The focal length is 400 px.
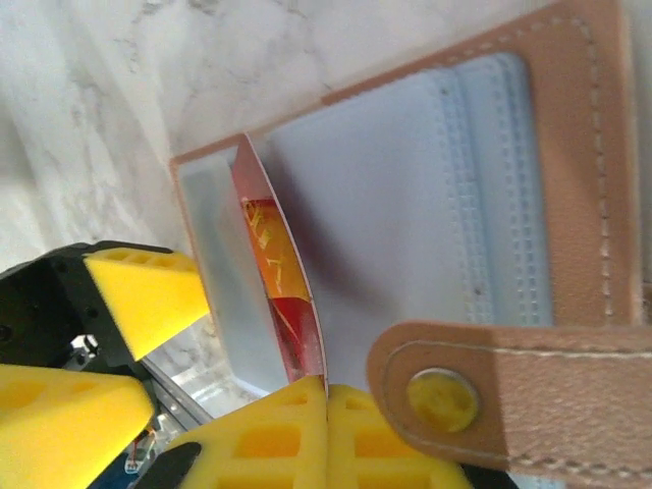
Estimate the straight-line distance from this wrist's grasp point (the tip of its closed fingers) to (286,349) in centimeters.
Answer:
2.3

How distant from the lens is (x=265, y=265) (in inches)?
4.28

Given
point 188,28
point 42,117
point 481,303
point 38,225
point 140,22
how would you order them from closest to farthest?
point 481,303
point 188,28
point 140,22
point 42,117
point 38,225

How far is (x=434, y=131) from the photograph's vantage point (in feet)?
0.237

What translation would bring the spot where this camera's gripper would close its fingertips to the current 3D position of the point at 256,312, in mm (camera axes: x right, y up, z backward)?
(-24, 14, -42)

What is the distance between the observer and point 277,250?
0.103 metres

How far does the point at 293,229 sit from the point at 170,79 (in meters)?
0.098

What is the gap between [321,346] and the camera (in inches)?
3.89

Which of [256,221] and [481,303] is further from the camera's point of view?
[256,221]

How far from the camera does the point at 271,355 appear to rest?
0.449 ft

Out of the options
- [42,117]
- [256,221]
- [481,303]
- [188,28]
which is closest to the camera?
[481,303]

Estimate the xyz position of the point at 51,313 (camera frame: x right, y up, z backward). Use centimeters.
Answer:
(-12.7, -3.0, -18.5)

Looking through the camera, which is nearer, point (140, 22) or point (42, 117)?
point (140, 22)

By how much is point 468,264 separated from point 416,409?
0.112 ft

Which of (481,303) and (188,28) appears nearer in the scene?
(481,303)

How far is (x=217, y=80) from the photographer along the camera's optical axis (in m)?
0.136

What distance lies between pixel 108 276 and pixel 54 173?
1.177ft

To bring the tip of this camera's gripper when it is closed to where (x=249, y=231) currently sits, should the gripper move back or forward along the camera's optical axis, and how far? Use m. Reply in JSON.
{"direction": "forward", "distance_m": 0.022}

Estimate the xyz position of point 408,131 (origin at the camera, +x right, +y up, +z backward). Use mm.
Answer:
(16, 22, -76)

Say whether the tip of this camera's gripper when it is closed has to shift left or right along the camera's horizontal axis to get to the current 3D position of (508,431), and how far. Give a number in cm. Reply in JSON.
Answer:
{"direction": "right", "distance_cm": 2.1}

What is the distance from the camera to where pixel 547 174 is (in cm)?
6.4

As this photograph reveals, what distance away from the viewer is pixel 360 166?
8.7 centimetres

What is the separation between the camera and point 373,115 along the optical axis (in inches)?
3.16

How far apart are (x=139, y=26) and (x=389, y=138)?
0.148 meters

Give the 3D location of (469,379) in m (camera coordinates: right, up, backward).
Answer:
(0.017, -0.016, -0.048)

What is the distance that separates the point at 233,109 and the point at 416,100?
7.9cm

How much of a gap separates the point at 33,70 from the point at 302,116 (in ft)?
1.313
